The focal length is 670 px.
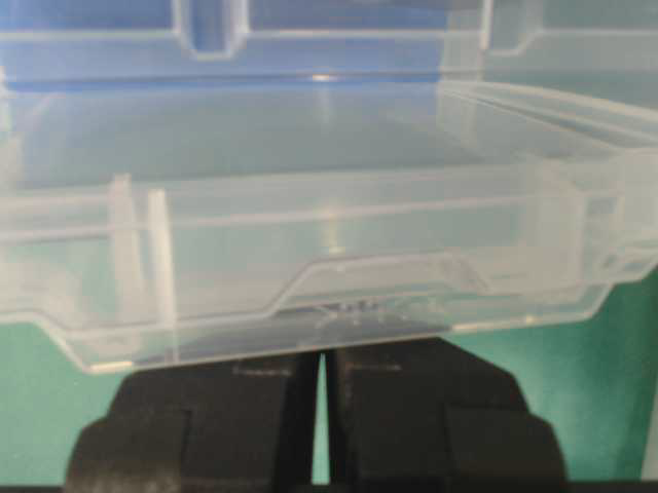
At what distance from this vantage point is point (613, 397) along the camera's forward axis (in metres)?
0.336

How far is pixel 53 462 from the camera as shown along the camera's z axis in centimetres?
28.5

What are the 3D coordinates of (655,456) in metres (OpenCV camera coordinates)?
(0.170, 0.104, 0.344)

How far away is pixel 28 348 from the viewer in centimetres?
26.6

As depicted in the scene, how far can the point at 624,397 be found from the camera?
1.108ft

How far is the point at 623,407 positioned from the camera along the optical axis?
1.114 feet

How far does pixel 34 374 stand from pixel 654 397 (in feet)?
0.968

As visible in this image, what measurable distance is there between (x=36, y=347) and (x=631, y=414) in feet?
0.939

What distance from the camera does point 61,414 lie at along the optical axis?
0.914 feet

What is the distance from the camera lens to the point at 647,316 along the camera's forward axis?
32.4 cm

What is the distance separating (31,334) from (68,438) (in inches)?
1.99

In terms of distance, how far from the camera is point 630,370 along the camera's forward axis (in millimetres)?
333

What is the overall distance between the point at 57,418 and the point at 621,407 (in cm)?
27.0

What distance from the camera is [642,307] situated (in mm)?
321

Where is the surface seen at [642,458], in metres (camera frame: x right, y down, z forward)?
(0.167, 0.107, 0.351)

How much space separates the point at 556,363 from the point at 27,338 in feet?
0.778

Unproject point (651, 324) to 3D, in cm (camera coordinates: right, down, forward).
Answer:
(15.9, 3.3, 32.5)
